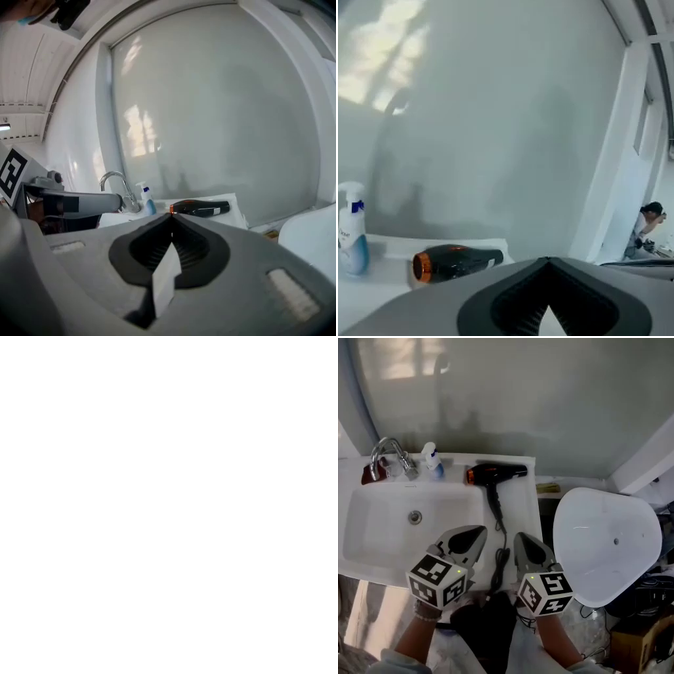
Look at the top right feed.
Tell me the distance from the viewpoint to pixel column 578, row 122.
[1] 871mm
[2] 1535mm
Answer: [1]
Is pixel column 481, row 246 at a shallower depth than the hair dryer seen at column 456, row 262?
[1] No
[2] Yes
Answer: [1]
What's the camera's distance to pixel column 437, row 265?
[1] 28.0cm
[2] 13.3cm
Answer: [1]
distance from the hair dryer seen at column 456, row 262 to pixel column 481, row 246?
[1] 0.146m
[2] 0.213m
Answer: [1]
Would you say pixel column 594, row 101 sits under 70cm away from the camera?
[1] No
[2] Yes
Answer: [1]
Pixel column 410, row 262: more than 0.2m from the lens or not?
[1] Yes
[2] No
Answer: [1]
